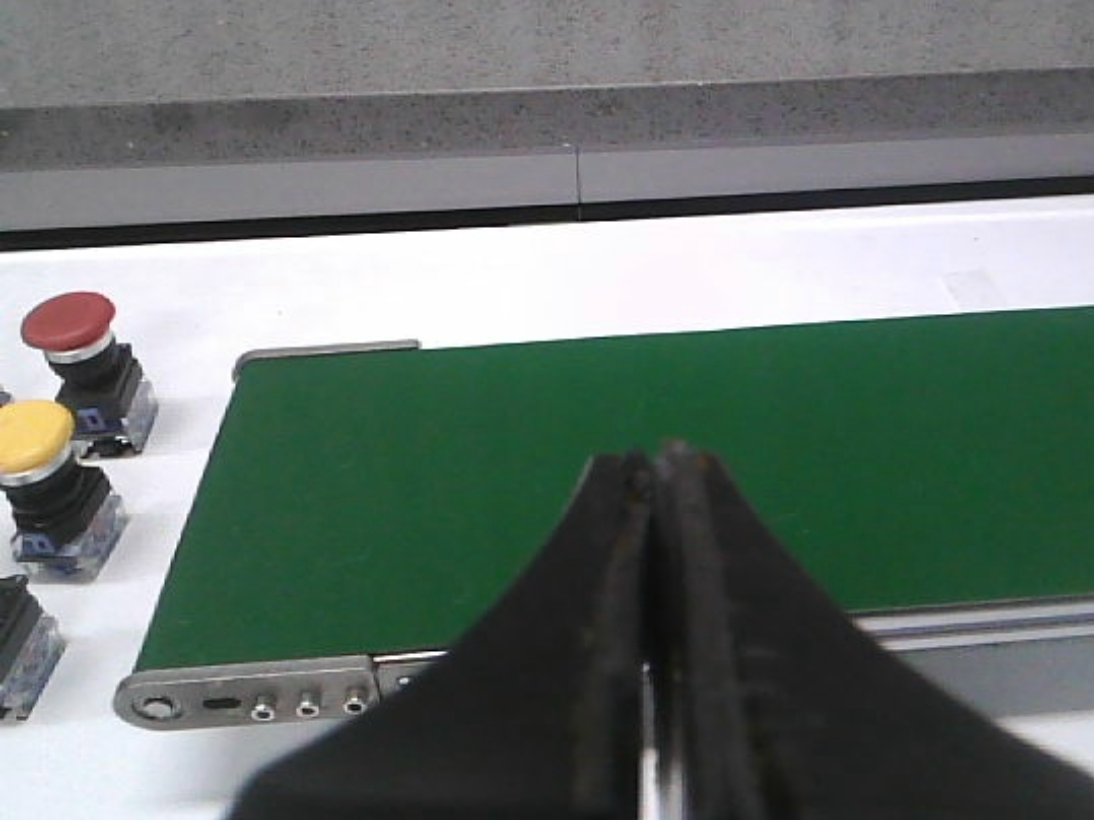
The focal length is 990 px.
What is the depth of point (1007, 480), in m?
0.38
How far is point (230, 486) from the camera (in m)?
0.38
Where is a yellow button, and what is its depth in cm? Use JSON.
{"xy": [37, 425], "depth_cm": 39.6}
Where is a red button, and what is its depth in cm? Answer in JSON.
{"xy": [65, 323], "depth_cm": 44.4}
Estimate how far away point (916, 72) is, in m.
0.59
